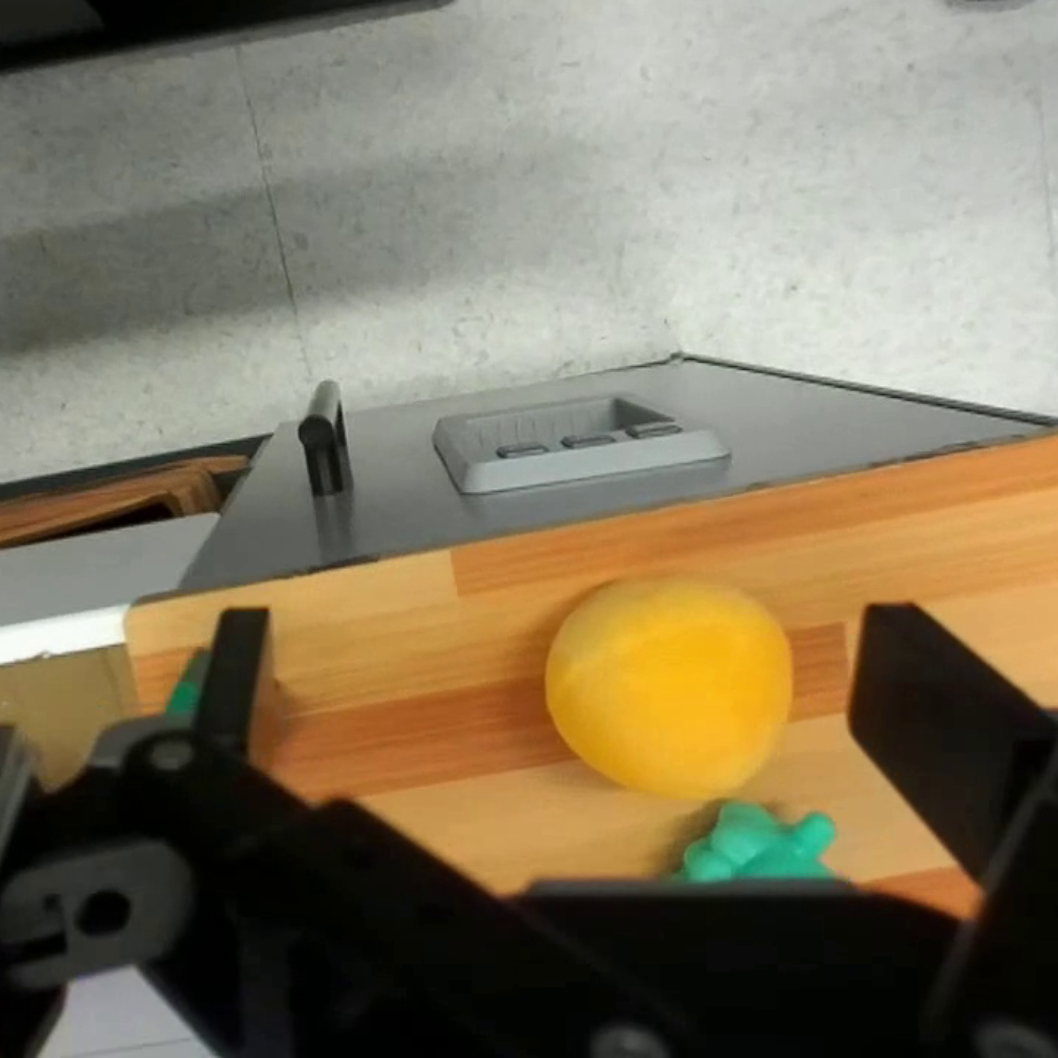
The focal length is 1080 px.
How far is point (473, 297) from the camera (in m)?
0.90
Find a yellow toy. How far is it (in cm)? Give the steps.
Pixel: (670, 685)
Endpoints: (544, 687), (794, 687)
Span in the image = 794 - 544 = 250 px
True span: about 7.3 cm
Distance = focal length * true span / span in the image = 1080 * 7.3 / 250 = 31.5 cm
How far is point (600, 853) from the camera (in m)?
0.36
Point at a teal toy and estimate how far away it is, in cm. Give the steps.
Pixel: (754, 841)
Endpoints: (690, 843), (834, 838)
Span in the image = sqrt((834 - 690)^2 + (843 - 838)^2) = 144 px
True span: about 4.3 cm
Distance = focal length * true span / span in the image = 1080 * 4.3 / 144 = 32.2 cm
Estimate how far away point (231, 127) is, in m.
0.87
